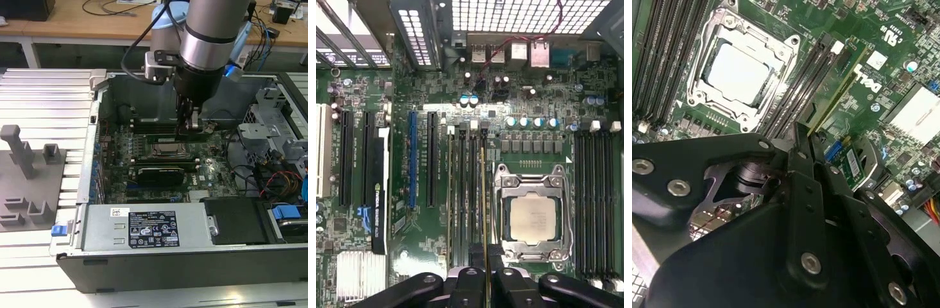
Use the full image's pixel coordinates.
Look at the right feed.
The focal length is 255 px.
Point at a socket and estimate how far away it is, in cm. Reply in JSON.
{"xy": [741, 67], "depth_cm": 21.2}
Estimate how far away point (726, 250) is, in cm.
6.4
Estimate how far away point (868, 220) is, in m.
0.093
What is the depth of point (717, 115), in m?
0.245
